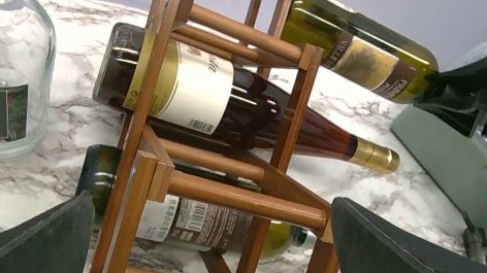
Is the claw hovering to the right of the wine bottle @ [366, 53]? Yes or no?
No
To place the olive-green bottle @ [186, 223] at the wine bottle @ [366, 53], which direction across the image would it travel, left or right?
Right
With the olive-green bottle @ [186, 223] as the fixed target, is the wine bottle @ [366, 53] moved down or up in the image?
Down
